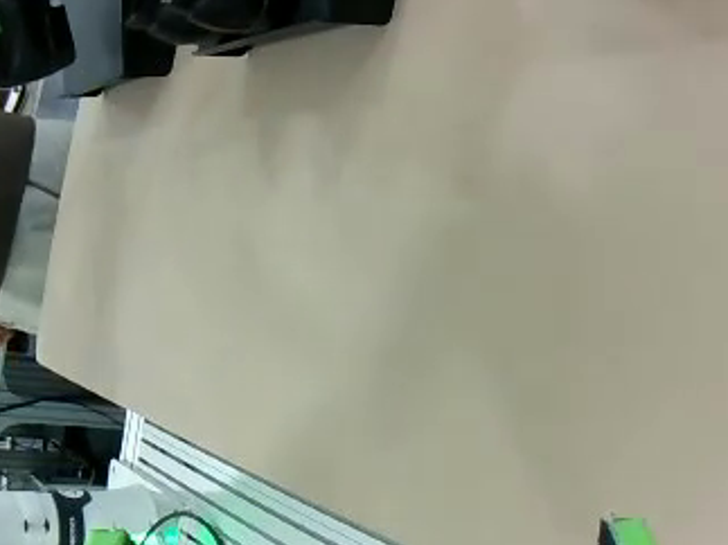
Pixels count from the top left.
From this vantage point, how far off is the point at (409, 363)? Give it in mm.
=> ~571 mm
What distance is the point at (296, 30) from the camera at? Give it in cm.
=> ~68.8 cm
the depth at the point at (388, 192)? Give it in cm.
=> ~61.9 cm
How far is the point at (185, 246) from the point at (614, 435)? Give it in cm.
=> ~53.8 cm
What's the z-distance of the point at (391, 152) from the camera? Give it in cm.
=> ~62.4 cm
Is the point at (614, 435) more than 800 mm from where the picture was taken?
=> nope
